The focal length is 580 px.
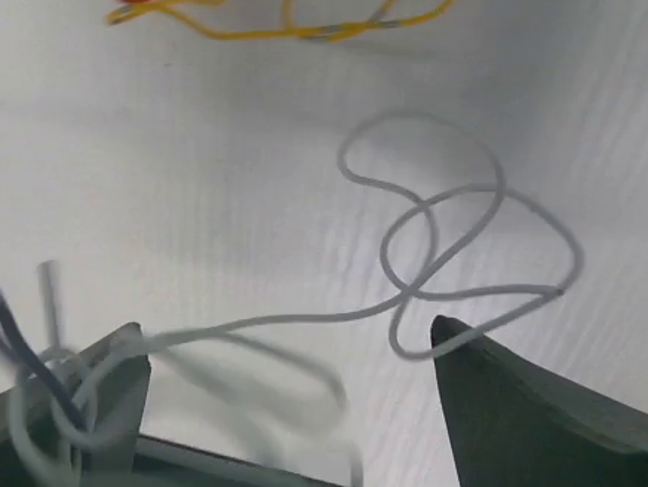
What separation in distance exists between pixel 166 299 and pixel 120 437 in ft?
0.310

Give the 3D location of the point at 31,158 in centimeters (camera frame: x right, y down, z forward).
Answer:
(-9.5, -2.8, 18.4)

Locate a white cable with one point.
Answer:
(457, 247)

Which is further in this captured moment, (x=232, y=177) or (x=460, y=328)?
(x=232, y=177)

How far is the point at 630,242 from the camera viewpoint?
0.521ft

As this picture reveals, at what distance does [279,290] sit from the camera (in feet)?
0.646

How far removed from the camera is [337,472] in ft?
0.848

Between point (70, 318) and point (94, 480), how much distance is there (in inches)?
5.57

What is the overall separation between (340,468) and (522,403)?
0.596 ft

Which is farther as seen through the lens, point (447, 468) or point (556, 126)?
point (447, 468)

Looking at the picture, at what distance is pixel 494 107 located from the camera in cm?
14.4

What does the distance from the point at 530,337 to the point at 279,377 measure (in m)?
0.095

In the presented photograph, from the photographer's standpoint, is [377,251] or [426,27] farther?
[377,251]

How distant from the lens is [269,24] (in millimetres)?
143

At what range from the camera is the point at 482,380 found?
0.368 feet

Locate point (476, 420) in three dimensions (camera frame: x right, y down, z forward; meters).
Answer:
(0.031, 0.036, 0.117)

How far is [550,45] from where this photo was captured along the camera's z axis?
133 millimetres

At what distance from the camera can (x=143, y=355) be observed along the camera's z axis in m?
0.143
